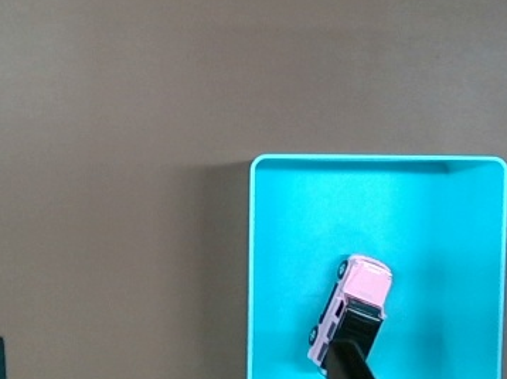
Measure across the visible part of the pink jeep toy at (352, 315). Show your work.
Physical size: about 6.0 cm
Edge pixels: (326, 304), (379, 327)
Apparent size = sqrt((379 - 326)^2 + (327 - 304)^2) = 58 px
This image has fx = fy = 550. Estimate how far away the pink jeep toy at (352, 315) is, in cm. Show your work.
Distance = focal length * physical size / apparent size = 550 * 6.0 / 58 = 56.9 cm
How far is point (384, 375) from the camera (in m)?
0.615
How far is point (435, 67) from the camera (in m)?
0.599
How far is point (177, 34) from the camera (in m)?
0.591
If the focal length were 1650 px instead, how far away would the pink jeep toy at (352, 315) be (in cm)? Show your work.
Distance = focal length * physical size / apparent size = 1650 * 6.0 / 58 = 170.7 cm
